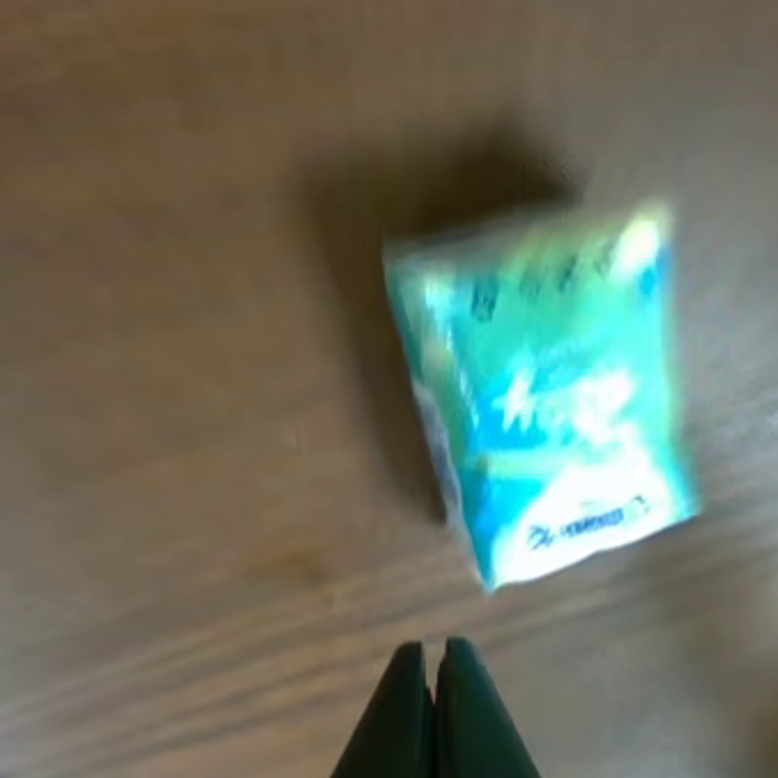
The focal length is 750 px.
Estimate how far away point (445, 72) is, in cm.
15.3
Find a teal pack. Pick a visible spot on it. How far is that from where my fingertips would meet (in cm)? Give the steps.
Where the fingertips would meet: at (434, 683), depth ≈ 9.5 cm
Teal pack: at (528, 300), depth ≈ 14.4 cm
Ahead = object depth − fingertip depth = 14.4 − 9.5 = 4.9 cm
Right of the fingertips ≈ 1.8 cm
Down from the fingertips ≈ -5.6 cm
Total distance = √(ahead² + right² + down²) = √(4.9² + 1.8² + (-5.6)²) = 7.7 cm
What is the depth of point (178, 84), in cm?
14.1
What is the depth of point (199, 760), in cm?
20.2
